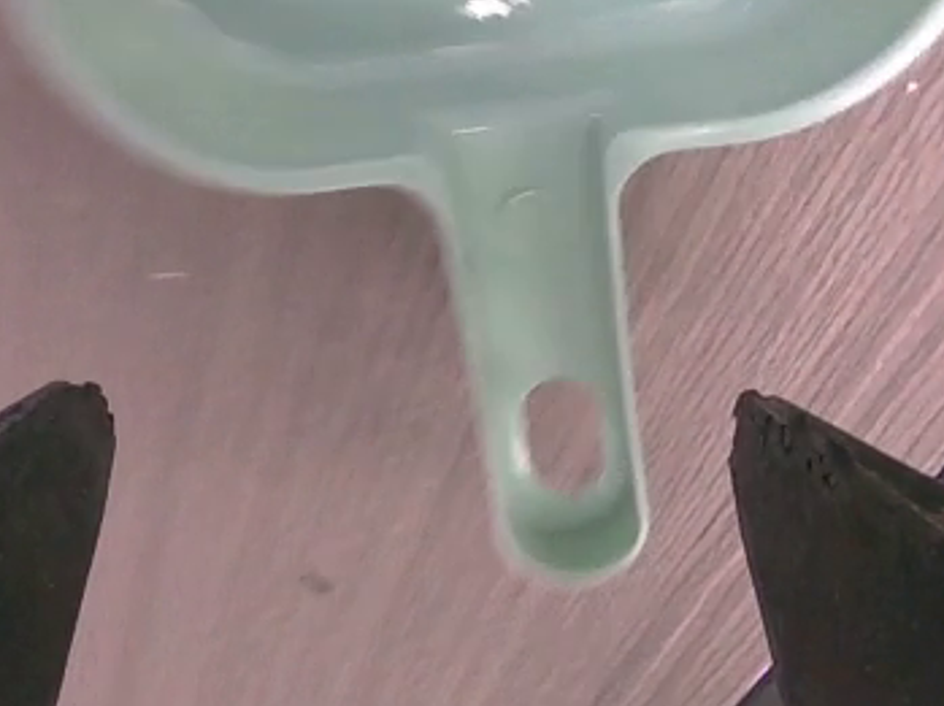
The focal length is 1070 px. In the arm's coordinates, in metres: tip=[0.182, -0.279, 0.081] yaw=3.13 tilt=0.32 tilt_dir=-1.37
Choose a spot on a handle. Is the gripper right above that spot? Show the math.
Handle: pixel (531, 198)
Where the gripper would land: (446, 206)
Offset right in the picture: about 0.016 m
Offset up in the picture: about -0.001 m
Picture right, in the arm's axes = (cos(yaw), sin(yaw)) = (cos(3.13), sin(3.13)) = (-1.000, 0.012)
Picture up, in the arm's axes = (-sin(yaw), cos(yaw)) = (-0.012, -1.000)
Move = offset right * picture right + offset up * picture up = 0.016 * (-1.000, 0.012) + (-0.001) * (-0.012, -1.000) = (-0.016, 0.001) m
Goal = tip + move = (0.182, -0.279) + (-0.016, 0.001) = (0.166, -0.278) m
Length of the move = sqrt((-0.016)^2 + 0.001^2) = 0.016 m
Lined up (within 0.02 m)? 0.016 < 0.02, so yes
